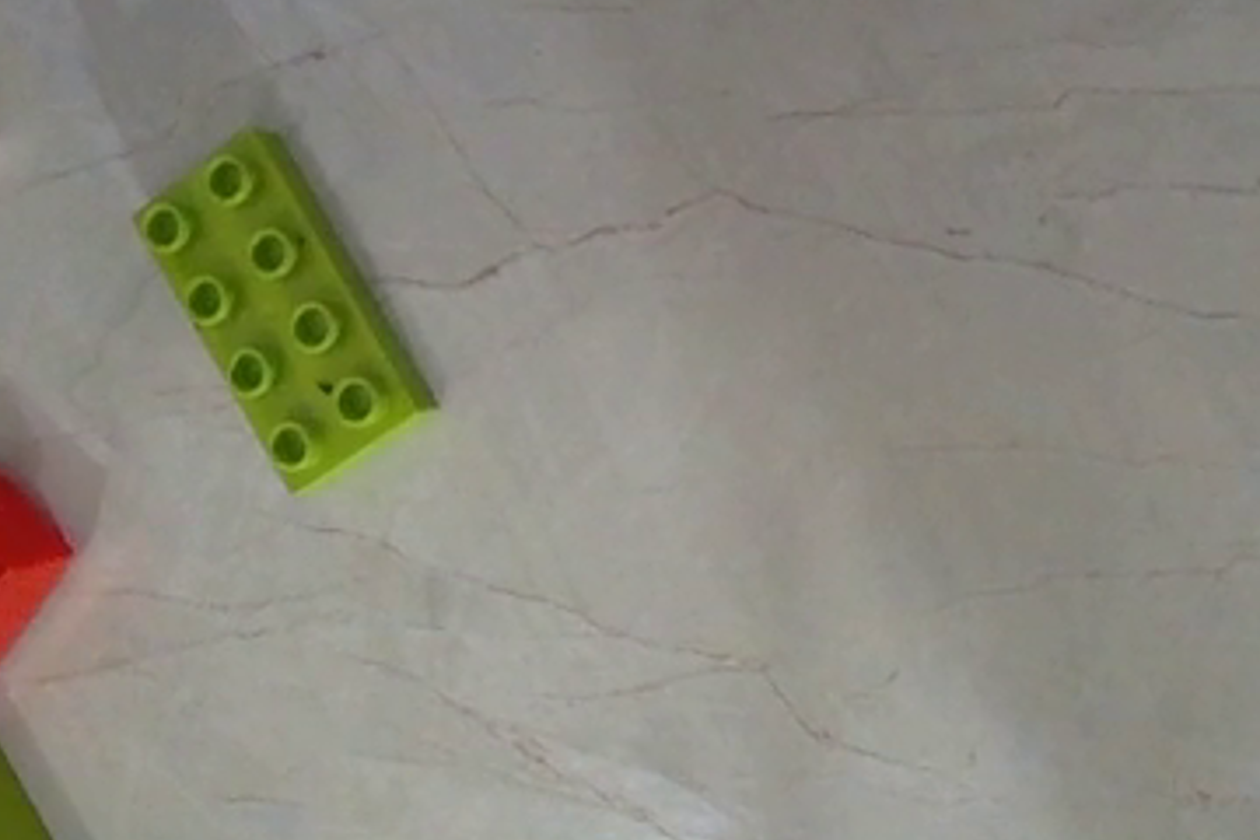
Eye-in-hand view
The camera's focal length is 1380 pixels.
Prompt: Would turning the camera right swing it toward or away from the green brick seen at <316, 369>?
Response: away from

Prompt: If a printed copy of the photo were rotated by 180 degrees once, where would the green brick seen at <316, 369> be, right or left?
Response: right

